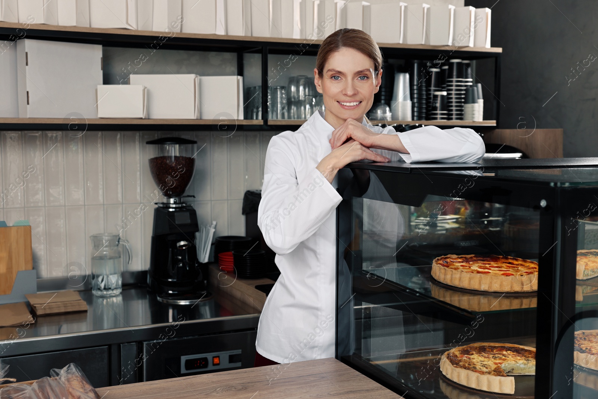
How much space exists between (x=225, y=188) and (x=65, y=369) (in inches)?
73.4

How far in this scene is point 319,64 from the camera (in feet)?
4.89

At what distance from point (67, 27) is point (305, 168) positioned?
129cm

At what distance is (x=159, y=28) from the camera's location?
7.55ft

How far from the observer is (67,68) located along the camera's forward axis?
2238 millimetres

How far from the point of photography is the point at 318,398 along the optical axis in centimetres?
99

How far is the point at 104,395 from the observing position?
994mm

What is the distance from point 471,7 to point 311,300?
203 centimetres

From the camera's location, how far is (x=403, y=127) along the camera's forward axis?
2801mm

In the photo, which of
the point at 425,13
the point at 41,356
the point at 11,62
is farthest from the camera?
the point at 425,13

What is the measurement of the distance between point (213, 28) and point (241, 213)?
951 mm

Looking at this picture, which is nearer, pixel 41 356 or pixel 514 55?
pixel 41 356

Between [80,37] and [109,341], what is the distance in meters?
1.16

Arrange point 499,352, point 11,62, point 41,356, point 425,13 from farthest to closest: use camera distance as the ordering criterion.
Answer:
point 425,13
point 11,62
point 41,356
point 499,352

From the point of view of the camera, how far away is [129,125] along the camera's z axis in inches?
90.3

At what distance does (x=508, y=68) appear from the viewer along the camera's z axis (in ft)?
10.6

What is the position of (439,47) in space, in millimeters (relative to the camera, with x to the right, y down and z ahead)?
(688, -742, 2744)

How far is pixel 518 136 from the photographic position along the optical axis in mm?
2850

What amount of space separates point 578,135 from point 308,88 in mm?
1343

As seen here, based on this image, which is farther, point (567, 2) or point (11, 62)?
point (567, 2)

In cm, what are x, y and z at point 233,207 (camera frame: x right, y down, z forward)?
(-34, 4, 287)

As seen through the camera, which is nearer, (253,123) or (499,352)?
(499,352)

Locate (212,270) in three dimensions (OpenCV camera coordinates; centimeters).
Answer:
(-42, 34, 271)
